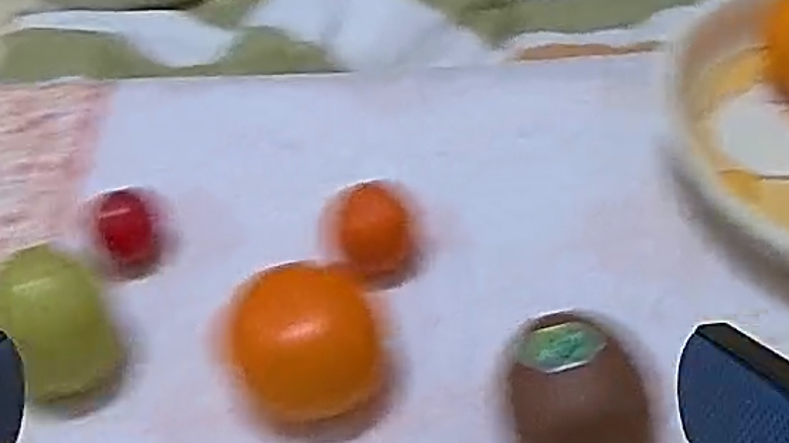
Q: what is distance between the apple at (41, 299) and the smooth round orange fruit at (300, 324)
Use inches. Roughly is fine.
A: roughly 4 in
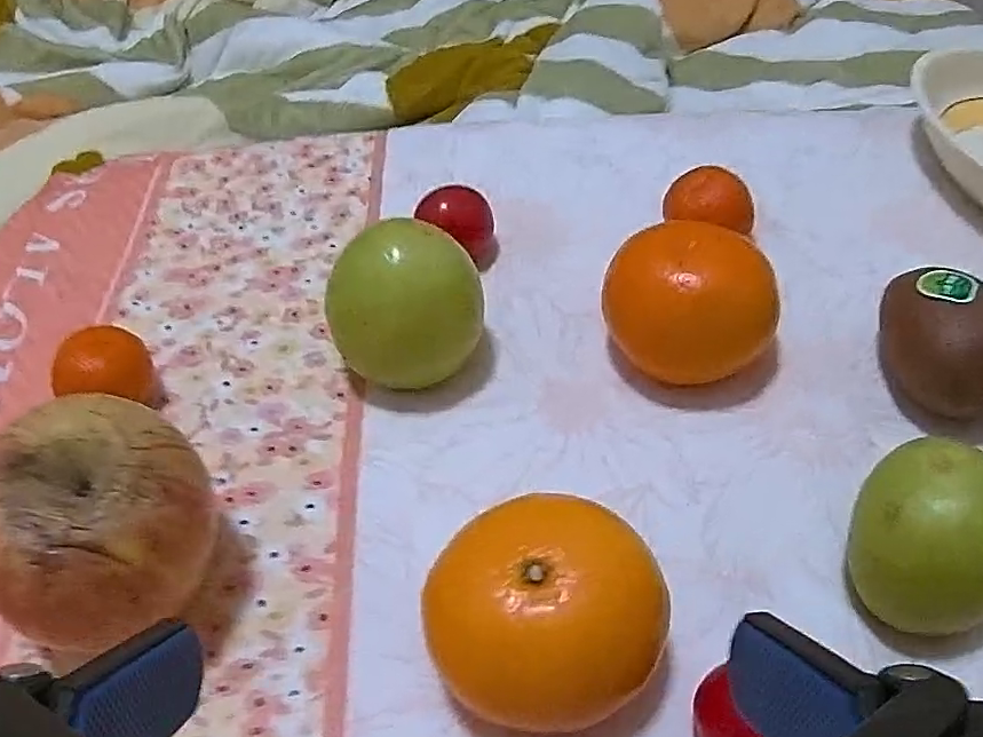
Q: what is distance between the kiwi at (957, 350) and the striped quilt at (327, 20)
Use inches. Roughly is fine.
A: roughly 36 in
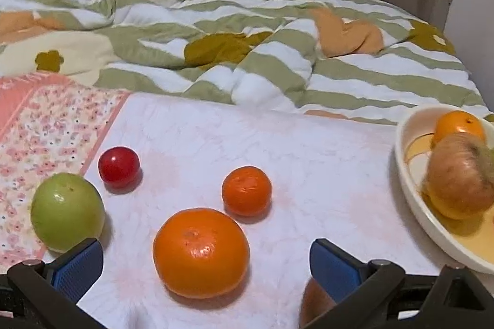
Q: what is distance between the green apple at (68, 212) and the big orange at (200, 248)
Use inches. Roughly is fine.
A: roughly 3 in
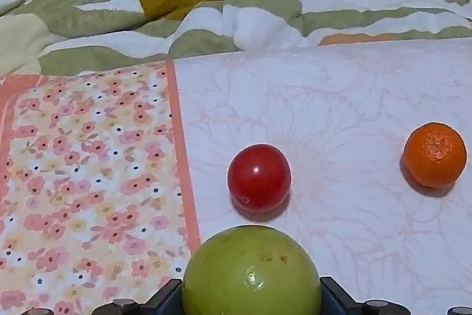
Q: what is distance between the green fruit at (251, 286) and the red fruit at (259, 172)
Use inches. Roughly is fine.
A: roughly 3 in
